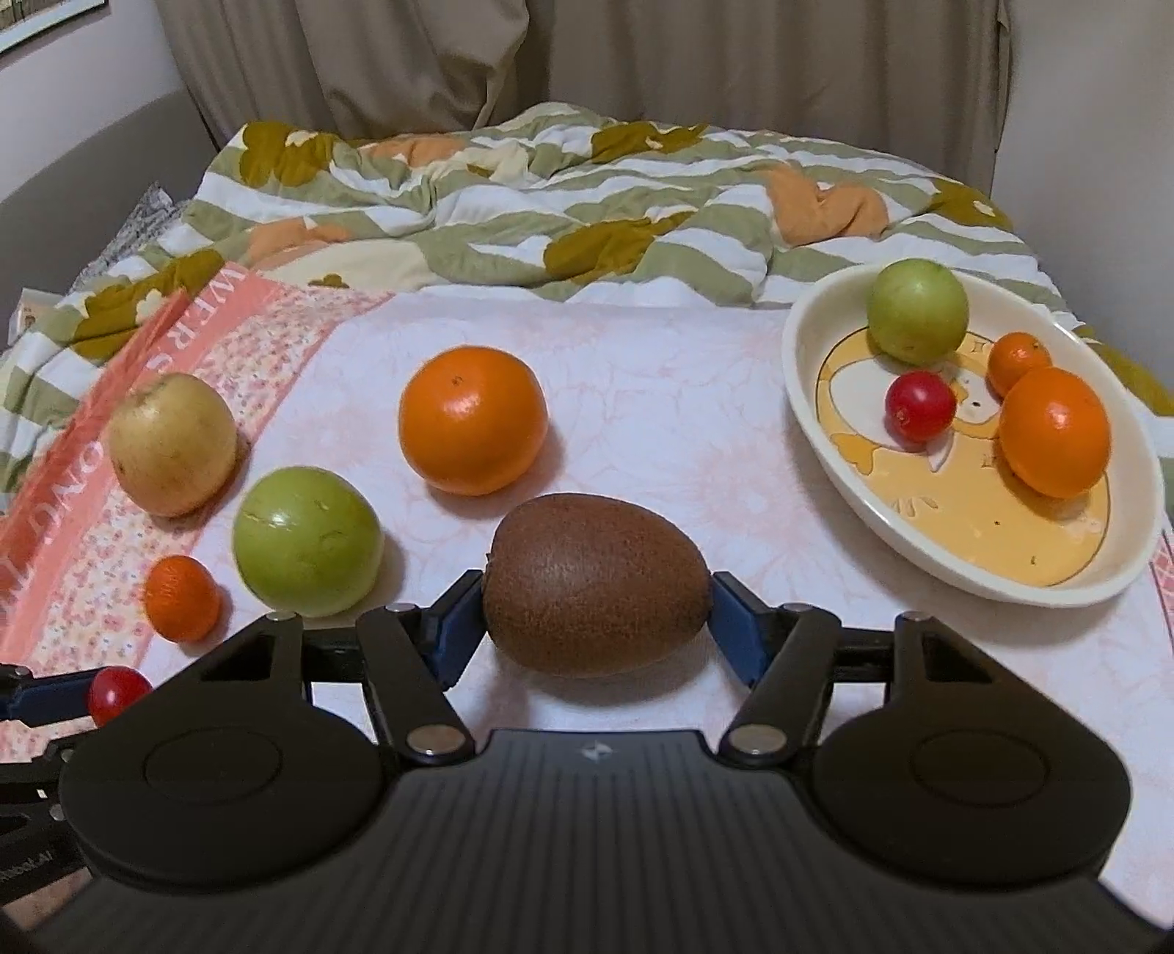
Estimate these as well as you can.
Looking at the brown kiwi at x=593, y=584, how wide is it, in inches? 2.1 inches
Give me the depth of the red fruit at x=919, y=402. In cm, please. 19.4 centimetres
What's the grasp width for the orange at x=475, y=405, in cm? 5.6 centimetres
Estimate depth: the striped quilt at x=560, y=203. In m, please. 0.797 metres
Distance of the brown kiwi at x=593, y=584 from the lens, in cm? 11.8 centimetres
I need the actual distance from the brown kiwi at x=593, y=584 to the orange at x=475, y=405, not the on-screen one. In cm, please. 9.4 centimetres
